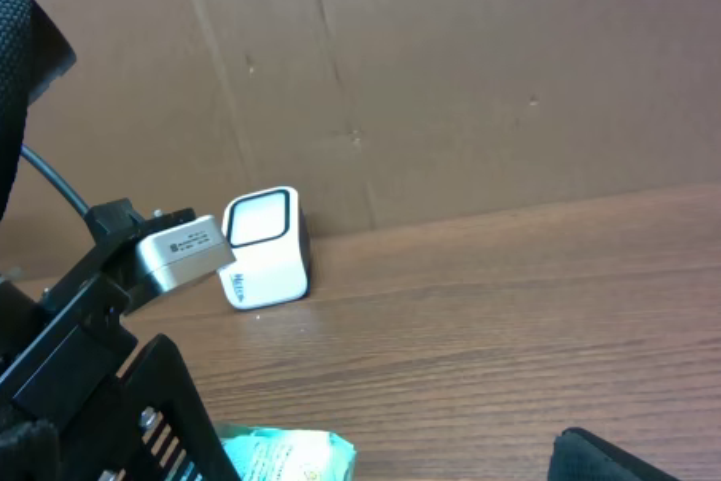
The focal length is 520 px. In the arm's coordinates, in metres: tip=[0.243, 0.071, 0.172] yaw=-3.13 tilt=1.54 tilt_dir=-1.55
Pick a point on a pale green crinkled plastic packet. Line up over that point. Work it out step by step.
Pale green crinkled plastic packet: pixel (295, 462)
Where the gripper would land: below the image
Gap right in the image ≈ -0.028 m
Gap up in the image ≈ 0.075 m
Image right, in the arm's axes = (cos(yaw), sin(yaw)) = (cos(-3.13), sin(-3.13)) = (-1.000, -0.012)
Image up, in the arm's axes = (-sin(yaw), cos(yaw)) = (0.012, -1.000)
Move = gap right × image right + gap up × image up = -0.028 × (-1.000, -0.012) + 0.075 × (0.012, -1.000) = (0.029, -0.075) m
Target = tip + move = (0.243, 0.071) + (0.029, -0.075) = (0.272, -0.004) m
Length of the move = √(0.029² + (-0.075)²) = 0.080 m
Already lined up (within 0.02 m)? 0.080 ≥ 0.02, so no
